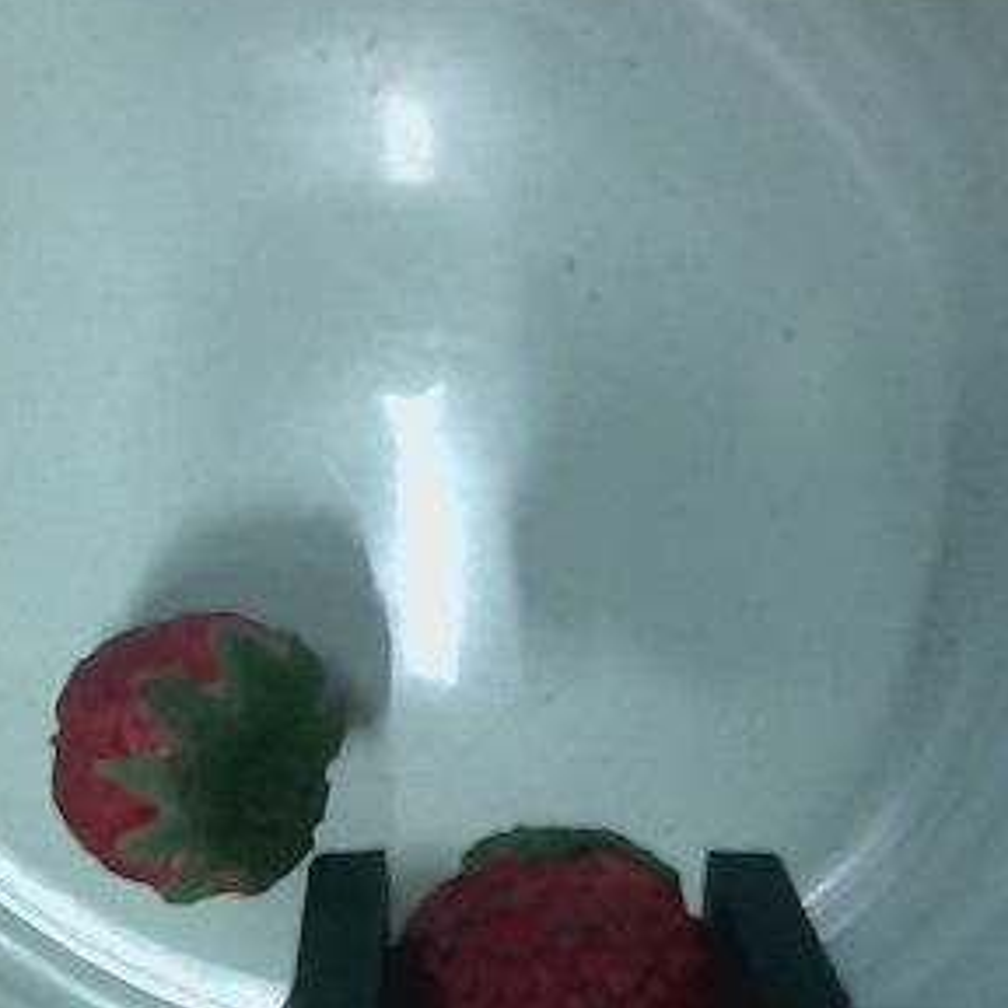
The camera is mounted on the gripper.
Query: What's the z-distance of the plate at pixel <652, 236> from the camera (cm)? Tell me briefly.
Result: Seen from the camera, the plate at pixel <652, 236> lies at a depth of 15.3 cm.
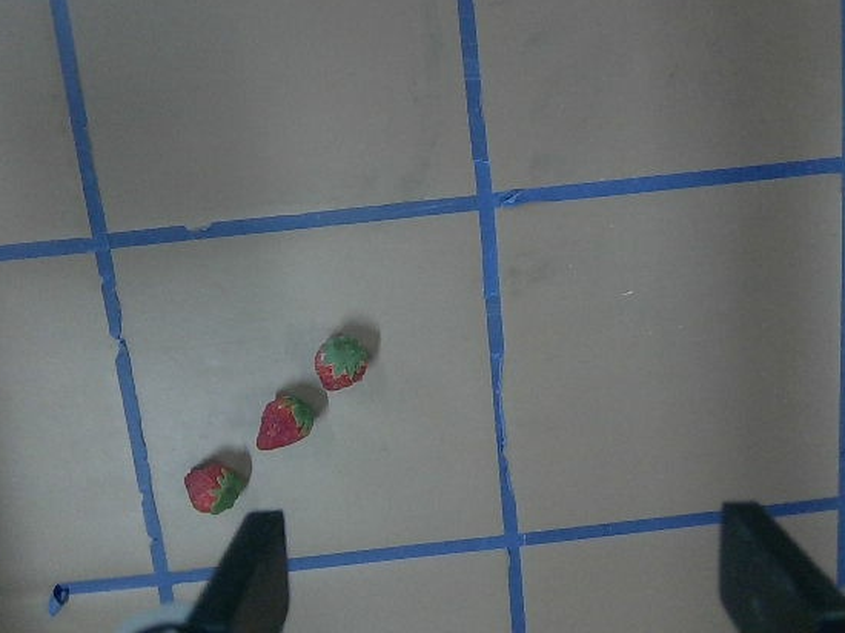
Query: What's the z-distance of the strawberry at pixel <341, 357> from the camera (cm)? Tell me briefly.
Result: Seen from the camera, the strawberry at pixel <341, 357> lies at a depth of 44.9 cm.
